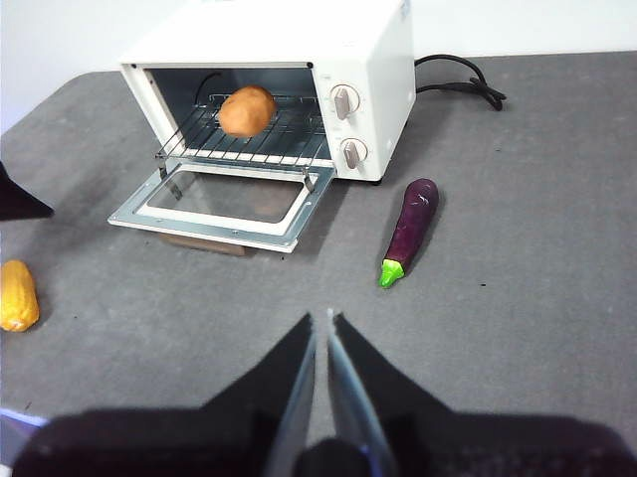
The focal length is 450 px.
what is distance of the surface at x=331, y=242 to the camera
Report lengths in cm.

58.8 cm, roughly.

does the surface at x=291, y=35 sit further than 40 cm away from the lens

yep

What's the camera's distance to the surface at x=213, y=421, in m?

Somewhere near 0.055 m.

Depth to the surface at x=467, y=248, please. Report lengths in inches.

Around 21.2 in.

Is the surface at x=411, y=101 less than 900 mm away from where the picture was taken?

yep

